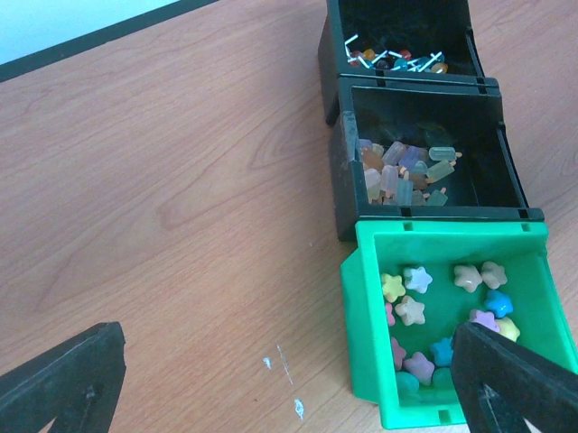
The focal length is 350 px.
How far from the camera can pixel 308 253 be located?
29.8 cm

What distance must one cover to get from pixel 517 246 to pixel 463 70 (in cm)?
19.5

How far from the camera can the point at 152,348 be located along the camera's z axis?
0.254m

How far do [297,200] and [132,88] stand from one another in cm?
19.2

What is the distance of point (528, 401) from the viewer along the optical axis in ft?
0.218

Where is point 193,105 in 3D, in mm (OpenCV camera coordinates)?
(-88, -108, 339)

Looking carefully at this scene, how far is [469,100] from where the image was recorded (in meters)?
0.292

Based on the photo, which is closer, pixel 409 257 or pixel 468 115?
pixel 409 257

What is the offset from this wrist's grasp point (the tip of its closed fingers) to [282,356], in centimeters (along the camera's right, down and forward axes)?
(-0.3, 7.0, 16.9)

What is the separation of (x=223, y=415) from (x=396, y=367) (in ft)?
0.421

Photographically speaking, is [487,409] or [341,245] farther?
[341,245]

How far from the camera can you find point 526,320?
0.280 metres

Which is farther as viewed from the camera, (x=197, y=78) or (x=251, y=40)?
(x=251, y=40)

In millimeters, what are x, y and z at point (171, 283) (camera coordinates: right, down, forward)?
(-89, 51, 273)

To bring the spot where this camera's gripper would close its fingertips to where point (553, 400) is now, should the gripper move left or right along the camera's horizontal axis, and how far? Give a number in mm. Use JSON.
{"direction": "right", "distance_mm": 46}

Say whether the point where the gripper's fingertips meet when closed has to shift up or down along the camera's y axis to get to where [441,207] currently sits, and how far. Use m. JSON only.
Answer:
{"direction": "up", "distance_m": 0.042}

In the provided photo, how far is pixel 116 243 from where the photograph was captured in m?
0.279

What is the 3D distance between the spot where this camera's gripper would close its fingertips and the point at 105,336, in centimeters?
4.7

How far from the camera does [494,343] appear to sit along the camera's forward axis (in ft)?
0.255

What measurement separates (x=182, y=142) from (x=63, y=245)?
0.428ft

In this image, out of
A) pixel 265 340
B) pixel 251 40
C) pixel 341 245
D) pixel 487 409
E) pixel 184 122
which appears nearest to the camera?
pixel 487 409

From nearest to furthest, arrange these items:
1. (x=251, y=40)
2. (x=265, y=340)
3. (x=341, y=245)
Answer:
(x=265, y=340) < (x=341, y=245) < (x=251, y=40)

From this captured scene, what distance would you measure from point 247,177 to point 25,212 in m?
0.180

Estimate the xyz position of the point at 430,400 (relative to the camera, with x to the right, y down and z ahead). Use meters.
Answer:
(0.090, 0.113, 0.216)

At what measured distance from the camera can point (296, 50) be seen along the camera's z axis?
386 millimetres

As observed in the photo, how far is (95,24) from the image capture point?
376 millimetres

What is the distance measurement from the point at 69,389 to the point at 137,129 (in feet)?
0.943
